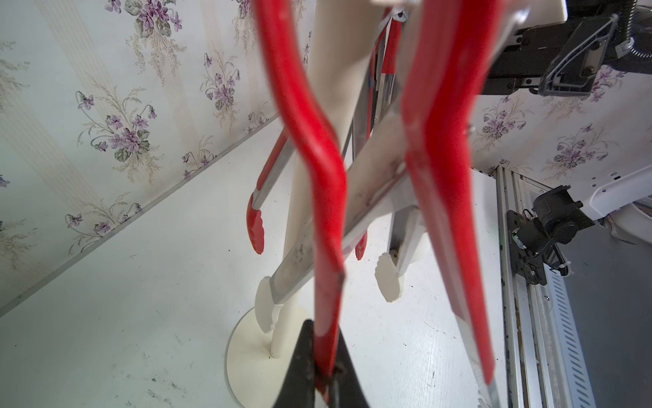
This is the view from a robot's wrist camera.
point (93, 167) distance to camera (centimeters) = 37.4
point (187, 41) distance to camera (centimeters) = 43.4
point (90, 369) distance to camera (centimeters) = 29.8
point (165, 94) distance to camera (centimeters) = 43.3
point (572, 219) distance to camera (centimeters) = 46.0
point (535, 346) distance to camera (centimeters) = 42.8
